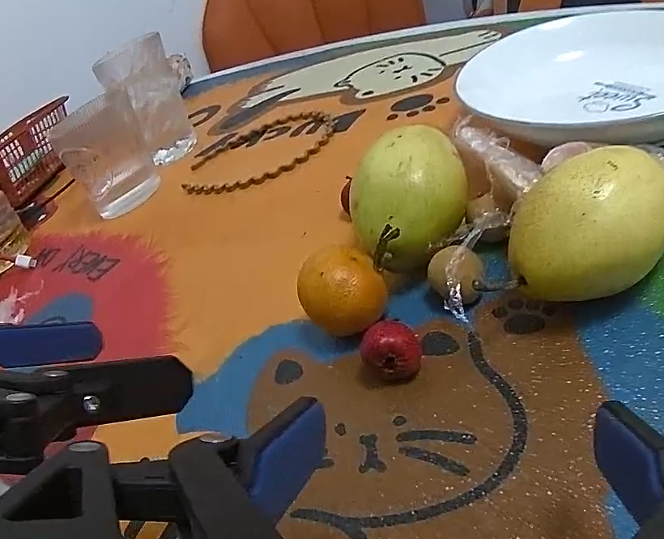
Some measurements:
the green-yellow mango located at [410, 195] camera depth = 28 centimeters
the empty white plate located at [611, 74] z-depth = 39 centimeters
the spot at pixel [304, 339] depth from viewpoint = 30 centimeters
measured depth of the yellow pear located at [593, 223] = 21 centimeters
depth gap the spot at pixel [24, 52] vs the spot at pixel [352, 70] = 28 centimeters
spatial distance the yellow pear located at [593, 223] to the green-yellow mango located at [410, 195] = 9 centimeters
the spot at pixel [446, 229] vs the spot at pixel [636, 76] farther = The spot at pixel [636, 76]
